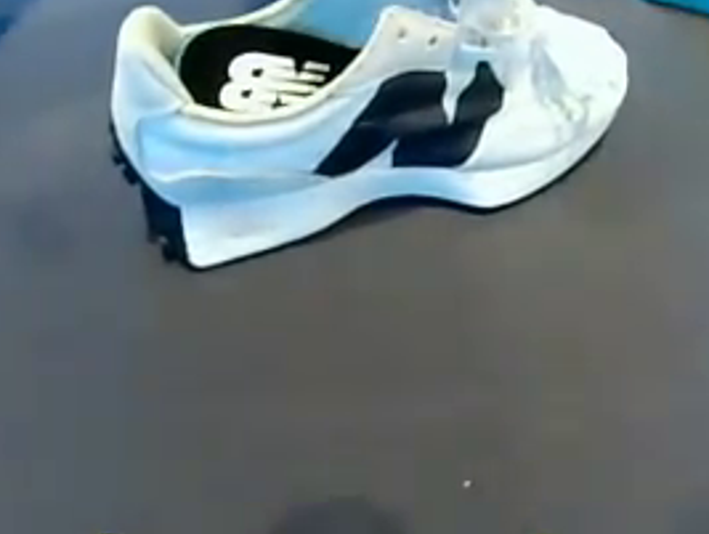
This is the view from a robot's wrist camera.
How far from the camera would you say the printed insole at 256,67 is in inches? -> 9.7 inches.
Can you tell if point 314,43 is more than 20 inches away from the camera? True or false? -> False.
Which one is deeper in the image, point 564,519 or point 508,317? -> Point 508,317.
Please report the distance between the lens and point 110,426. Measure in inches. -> 9.4 inches.
